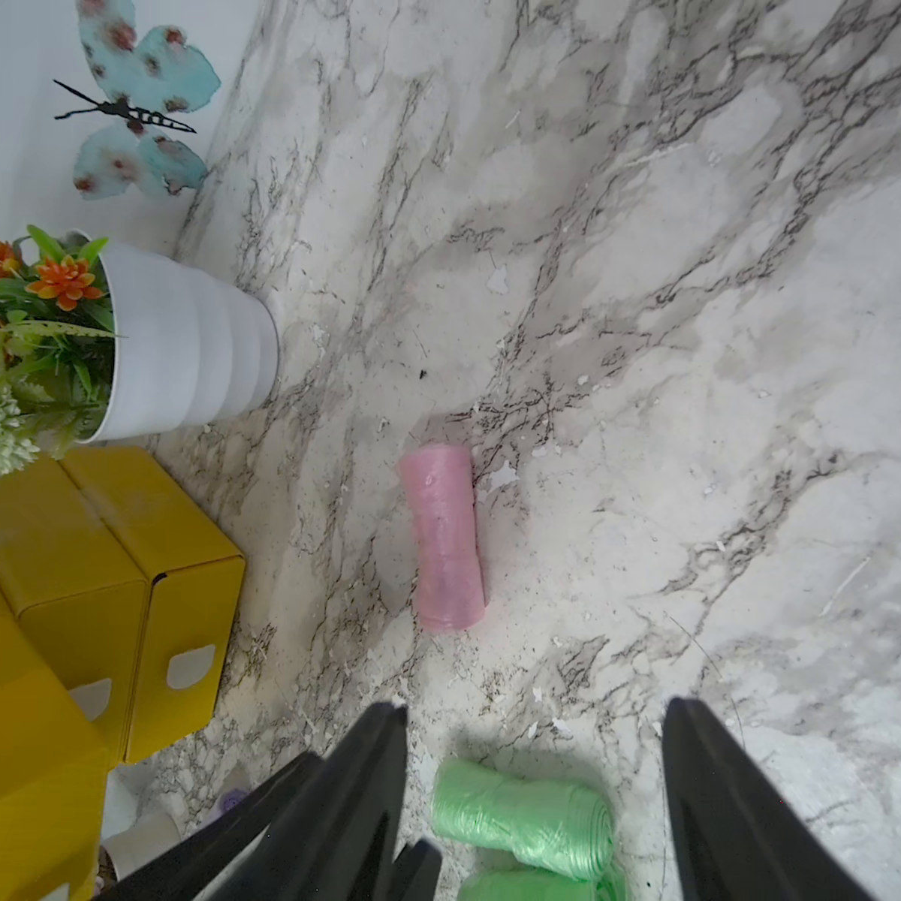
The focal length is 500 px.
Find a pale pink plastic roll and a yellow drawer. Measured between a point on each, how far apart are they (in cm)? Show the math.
Pale pink plastic roll: pixel (435, 471), depth ≈ 29.2 cm
Yellow drawer: pixel (189, 561), depth ≈ 41.2 cm
Difference across the image ≈ 23.4 cm
Depth difference = 41.2 − 29.2 = 12.0 cm
Straight-line distance = √(difference across the image² + depth difference²) = √(23.4² + 12.0²) = 26.3 cm
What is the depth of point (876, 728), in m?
0.213
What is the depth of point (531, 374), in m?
0.289
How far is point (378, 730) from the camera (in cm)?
9.0
